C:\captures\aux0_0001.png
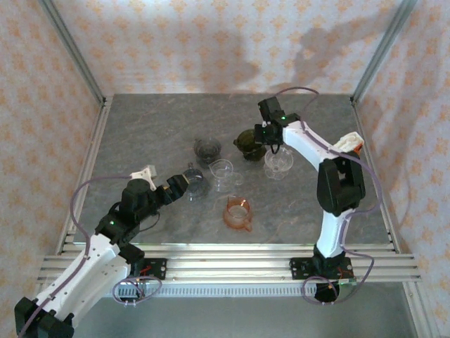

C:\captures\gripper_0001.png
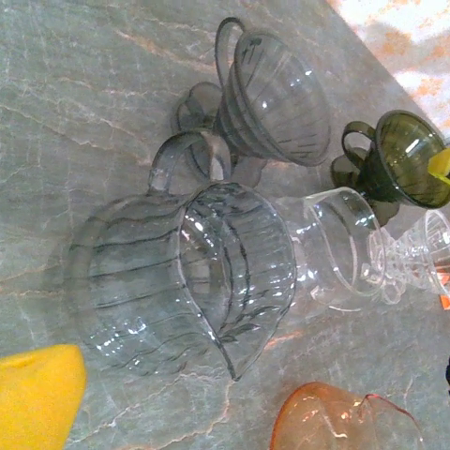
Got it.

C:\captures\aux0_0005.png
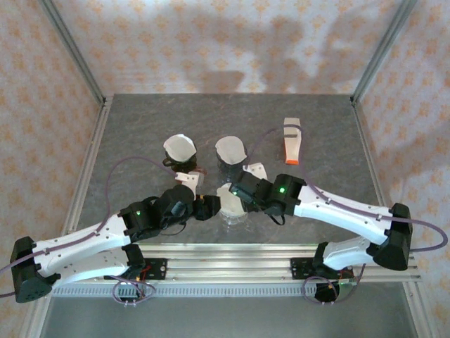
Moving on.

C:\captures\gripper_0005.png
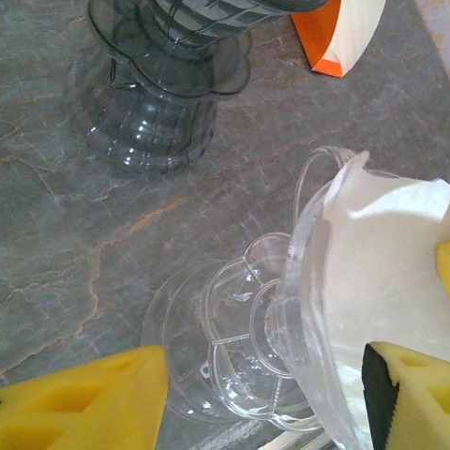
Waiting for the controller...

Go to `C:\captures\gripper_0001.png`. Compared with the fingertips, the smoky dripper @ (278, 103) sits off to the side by 1.1cm to the right.
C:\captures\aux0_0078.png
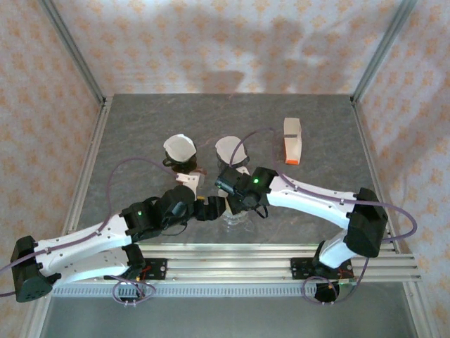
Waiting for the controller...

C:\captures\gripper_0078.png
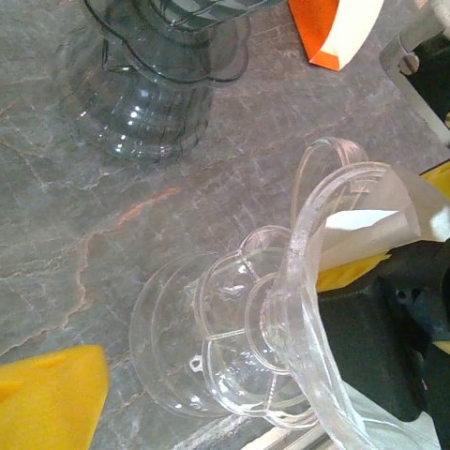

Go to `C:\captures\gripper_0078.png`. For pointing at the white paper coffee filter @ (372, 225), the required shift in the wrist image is up.
